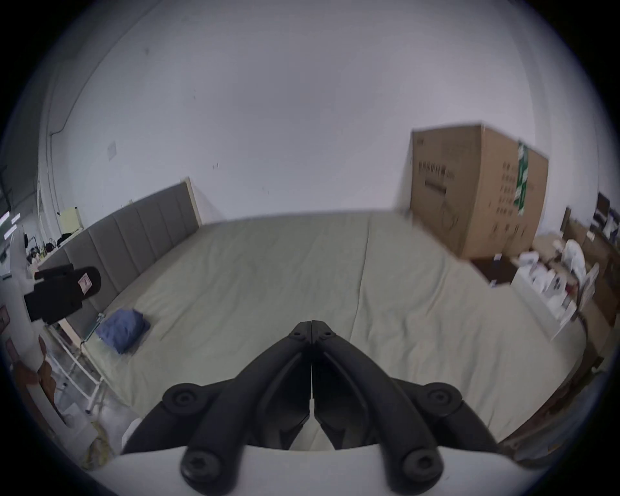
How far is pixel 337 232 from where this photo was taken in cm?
83.0

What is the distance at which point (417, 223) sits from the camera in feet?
2.824

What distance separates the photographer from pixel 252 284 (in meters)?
0.569

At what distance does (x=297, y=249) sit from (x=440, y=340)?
1.919 feet

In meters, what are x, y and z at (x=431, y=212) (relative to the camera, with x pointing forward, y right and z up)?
(0.771, 0.603, 0.179)

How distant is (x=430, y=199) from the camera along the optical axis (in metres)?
0.765

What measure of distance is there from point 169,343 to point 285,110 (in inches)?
46.89

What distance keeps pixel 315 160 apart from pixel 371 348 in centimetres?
99.1

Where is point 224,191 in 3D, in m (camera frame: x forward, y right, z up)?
(1.140, -0.588, 0.396)

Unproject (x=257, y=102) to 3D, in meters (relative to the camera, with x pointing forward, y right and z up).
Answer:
(0.841, -0.310, 0.868)

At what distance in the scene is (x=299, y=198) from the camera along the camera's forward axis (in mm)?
1124

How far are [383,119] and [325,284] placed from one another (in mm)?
965

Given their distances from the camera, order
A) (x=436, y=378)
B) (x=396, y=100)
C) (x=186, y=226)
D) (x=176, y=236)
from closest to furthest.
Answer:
(x=436, y=378)
(x=396, y=100)
(x=176, y=236)
(x=186, y=226)

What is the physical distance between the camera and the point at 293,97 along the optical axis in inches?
32.13

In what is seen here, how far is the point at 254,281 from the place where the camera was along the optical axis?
0.581 metres

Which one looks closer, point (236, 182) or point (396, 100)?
point (396, 100)

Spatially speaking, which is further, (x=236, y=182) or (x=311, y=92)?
(x=236, y=182)

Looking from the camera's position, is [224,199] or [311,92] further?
[224,199]

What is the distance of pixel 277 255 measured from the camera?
709mm

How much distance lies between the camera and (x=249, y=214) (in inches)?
47.64

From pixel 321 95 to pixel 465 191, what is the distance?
88.3 cm

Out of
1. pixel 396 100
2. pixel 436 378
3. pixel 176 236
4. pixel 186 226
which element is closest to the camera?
pixel 436 378

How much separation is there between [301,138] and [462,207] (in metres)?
0.891
